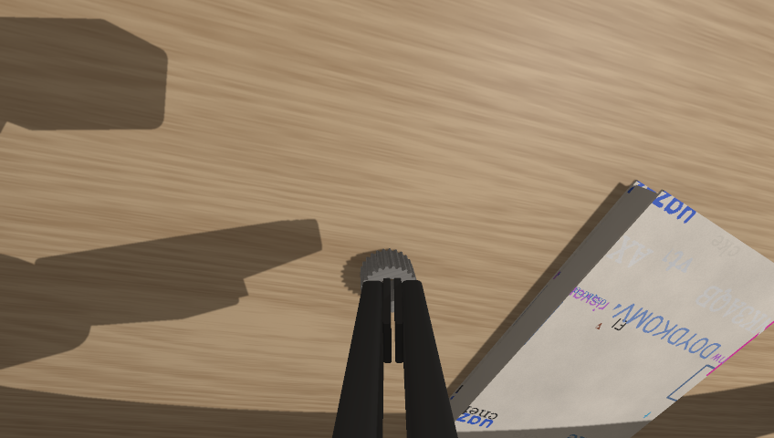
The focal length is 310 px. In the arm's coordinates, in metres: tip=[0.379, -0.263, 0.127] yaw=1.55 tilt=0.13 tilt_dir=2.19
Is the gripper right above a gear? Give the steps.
Gear: at (387, 268)
Where the gripper would land: (379, 222)
Gap right in the image ≈ 0.001 m
Gap up in the image ≈ -0.016 m
Image right, in the arm's axes = (cos(yaw), sin(yaw)) = (cos(1.55), sin(1.55)) = (0.021, 1.000)
Image up, in the arm's axes = (-sin(yaw), cos(yaw)) = (-1.000, 0.021)
Move = gap right * image right + gap up * image up = 0.001 * (0.021, 1.000) + (-0.016) * (-1.000, 0.021) = (0.016, 0.001) m
Goal = tip + move = (0.379, -0.263) + (0.016, 0.001) = (0.395, -0.262) m
Distance to move = sqrt(0.016^2 + 0.001^2) = 0.016 m
Lined up (within 0.02 m)? 0.016 < 0.02, so yes
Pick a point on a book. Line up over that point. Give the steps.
Book: at (621, 327)
Where the gripper would land: (379, 222)
Gap right in the image ≈ 0.131 m
Gap up in the image ≈ -0.066 m
Image right, in the arm's axes = (cos(yaw), sin(yaw)) = (cos(1.55), sin(1.55)) = (0.021, 1.000)
Image up, in the arm's axes = (-sin(yaw), cos(yaw)) = (-1.000, 0.021)
Move = gap right * image right + gap up * image up = 0.131 * (0.021, 1.000) + (-0.066) * (-1.000, 0.021) = (0.069, 0.130) m
Goal = tip + move = (0.379, -0.263) + (0.069, 0.130) = (0.448, -0.133) m
Distance to move = sqrt(0.069^2 + 0.130^2) = 0.147 m
Lined up already (within 0.02 m)? 0.147 >= 0.02, so no
